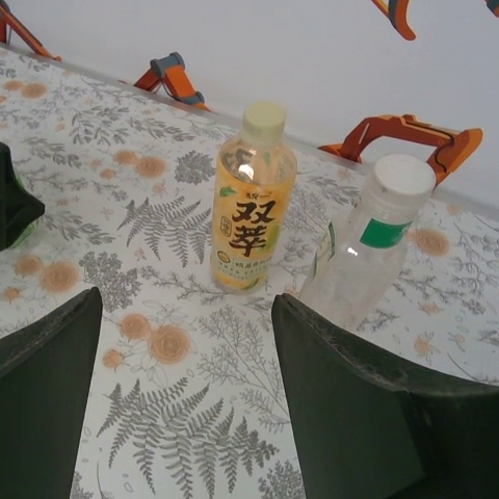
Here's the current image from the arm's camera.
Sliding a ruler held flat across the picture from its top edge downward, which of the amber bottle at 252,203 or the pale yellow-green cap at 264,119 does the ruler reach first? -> the pale yellow-green cap
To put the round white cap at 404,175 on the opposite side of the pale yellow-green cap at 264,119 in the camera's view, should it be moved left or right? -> left
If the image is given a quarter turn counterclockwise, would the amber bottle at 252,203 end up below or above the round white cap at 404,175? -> below
